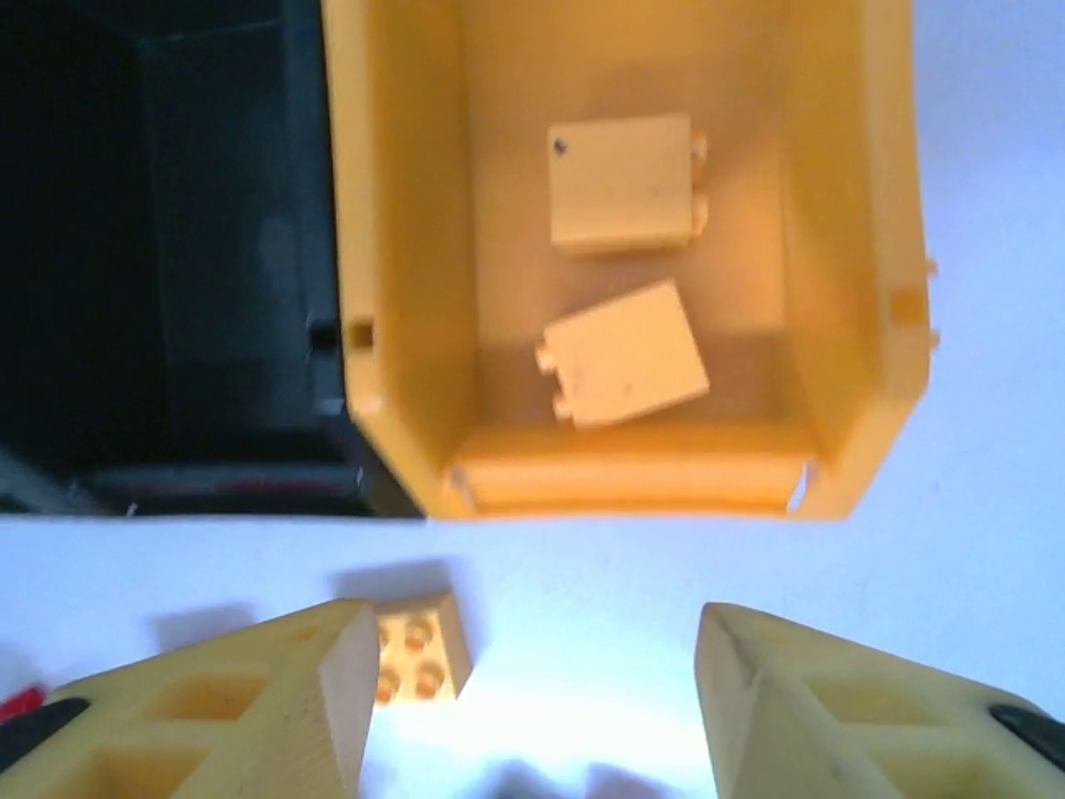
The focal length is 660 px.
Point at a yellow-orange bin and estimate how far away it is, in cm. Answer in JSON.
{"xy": [801, 282], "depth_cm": 18.4}
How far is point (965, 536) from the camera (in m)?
0.199
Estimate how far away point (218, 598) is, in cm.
25.1
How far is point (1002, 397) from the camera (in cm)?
19.4
